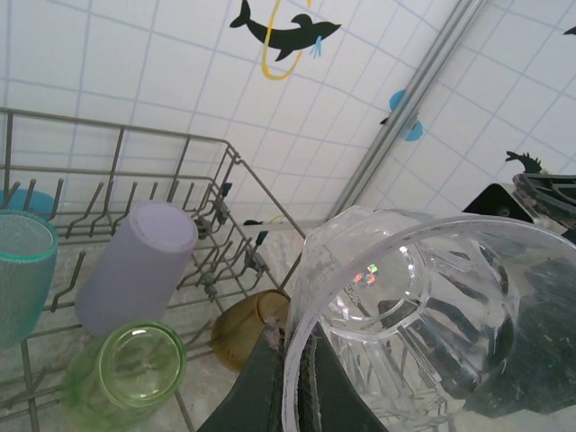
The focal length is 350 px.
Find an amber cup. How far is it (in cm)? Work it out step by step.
Pixel: (245, 331)
Edge pixels: (216, 356), (282, 291)
Apparent size = sqrt((282 - 216)^2 + (356 - 291)^2) = 93 px
Real size ≈ 9.6 cm
Depth = focal length * real size / apparent size = 350 * 9.6 / 93 = 36.1 cm
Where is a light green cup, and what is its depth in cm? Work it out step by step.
Pixel: (130, 369)
Edge pixels: (64, 412), (183, 346)
Apparent size = sqrt((183 - 64)^2 + (412 - 346)^2) = 136 px
Real size ≈ 10.5 cm
Depth = focal length * real size / apparent size = 350 * 10.5 / 136 = 27.0 cm
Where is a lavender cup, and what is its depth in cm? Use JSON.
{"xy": [136, 261], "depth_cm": 29.0}
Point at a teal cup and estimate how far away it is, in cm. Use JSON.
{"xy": [22, 271], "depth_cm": 25.5}
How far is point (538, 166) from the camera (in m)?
0.583
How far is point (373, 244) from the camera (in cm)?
8.3
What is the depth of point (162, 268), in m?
0.299
